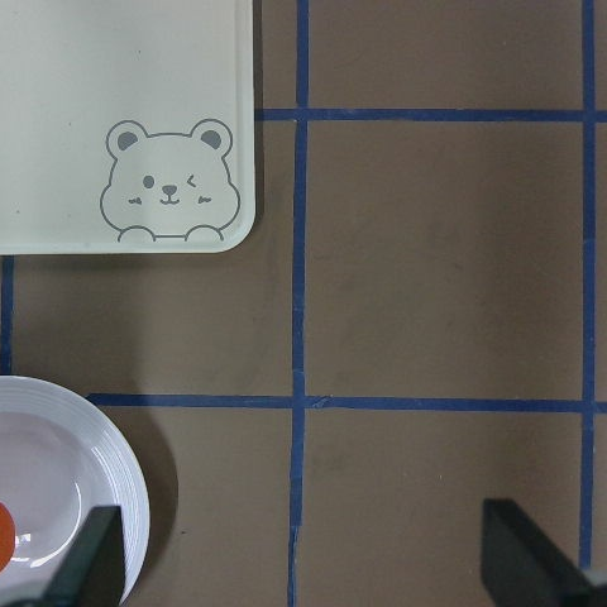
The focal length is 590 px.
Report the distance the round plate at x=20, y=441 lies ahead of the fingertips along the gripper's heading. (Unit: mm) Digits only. 312
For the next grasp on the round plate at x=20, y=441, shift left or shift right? left
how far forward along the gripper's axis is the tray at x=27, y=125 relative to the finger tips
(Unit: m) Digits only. 0.35
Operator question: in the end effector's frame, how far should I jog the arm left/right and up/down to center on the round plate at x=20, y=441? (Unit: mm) 205 to the left, 91 down
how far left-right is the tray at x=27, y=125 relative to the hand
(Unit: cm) 20 to the left
